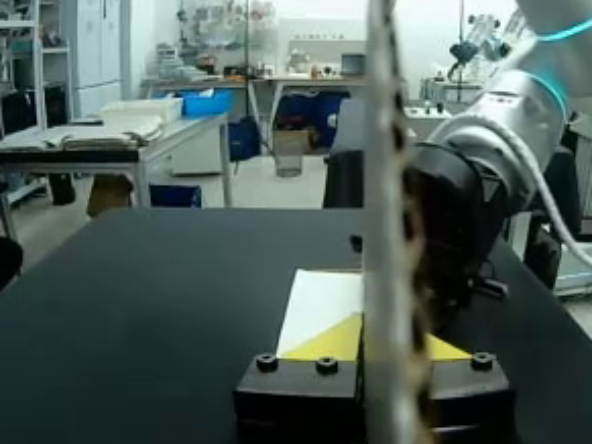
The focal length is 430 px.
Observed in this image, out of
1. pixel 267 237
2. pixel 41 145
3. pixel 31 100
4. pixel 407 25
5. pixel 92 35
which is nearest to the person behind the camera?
pixel 267 237

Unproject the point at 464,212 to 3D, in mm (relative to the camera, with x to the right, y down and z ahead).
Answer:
(115, -5, 277)

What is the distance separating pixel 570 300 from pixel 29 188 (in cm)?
358.2

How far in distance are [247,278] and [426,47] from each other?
4.415m

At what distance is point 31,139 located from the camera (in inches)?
57.48

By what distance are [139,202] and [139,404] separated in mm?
1118

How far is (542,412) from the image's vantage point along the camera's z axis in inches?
11.21

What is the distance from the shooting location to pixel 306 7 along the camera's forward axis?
431.3 cm

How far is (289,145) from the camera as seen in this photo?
12.396 feet

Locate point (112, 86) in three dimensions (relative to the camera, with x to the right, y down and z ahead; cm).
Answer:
(-190.3, -128.5, 391.6)

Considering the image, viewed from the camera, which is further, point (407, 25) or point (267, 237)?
point (407, 25)

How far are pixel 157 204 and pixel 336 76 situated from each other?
265.3 centimetres

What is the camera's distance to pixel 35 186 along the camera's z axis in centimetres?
299.0

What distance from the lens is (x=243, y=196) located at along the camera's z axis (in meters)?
3.186

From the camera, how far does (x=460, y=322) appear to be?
419 mm

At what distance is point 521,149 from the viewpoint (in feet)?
1.039

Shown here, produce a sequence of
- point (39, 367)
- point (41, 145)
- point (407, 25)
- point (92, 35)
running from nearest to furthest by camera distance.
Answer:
point (39, 367) → point (41, 145) → point (92, 35) → point (407, 25)

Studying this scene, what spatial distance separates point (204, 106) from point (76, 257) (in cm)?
146.6

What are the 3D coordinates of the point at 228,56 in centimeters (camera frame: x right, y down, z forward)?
(-80.3, -182.6, 453.3)

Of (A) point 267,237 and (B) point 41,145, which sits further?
(B) point 41,145

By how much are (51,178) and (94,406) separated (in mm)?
3204

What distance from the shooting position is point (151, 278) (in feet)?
1.768
